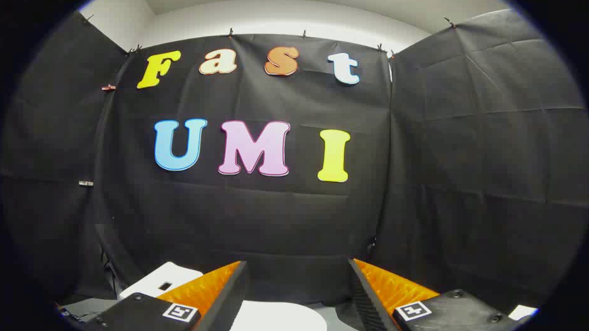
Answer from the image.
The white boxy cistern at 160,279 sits 21 inches from the camera.
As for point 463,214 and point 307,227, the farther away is point 307,227.
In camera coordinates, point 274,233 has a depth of 40 inches.
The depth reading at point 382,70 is 44 inches.
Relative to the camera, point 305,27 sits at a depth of 44 inches.
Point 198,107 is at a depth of 40 inches.
